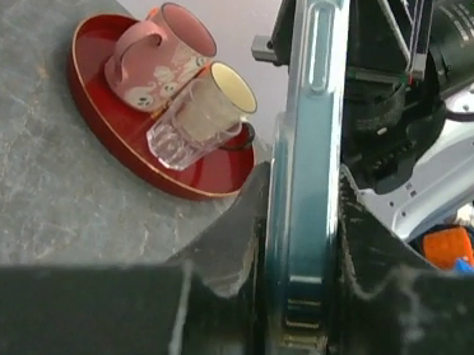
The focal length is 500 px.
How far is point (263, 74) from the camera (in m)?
0.871
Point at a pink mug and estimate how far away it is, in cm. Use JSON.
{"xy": [166, 48], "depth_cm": 57.1}
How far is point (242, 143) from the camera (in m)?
0.688
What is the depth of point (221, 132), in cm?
61.9
